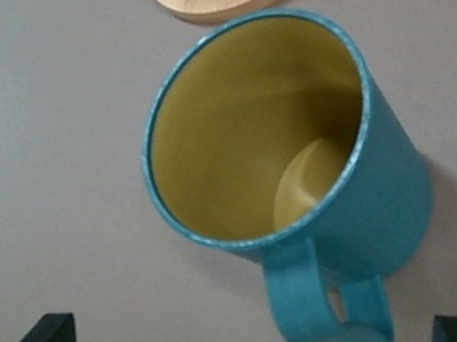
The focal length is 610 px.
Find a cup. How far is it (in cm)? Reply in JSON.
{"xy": [288, 146], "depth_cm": 27.0}
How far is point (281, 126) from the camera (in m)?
0.260
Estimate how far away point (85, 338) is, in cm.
30.2
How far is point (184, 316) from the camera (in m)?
0.284
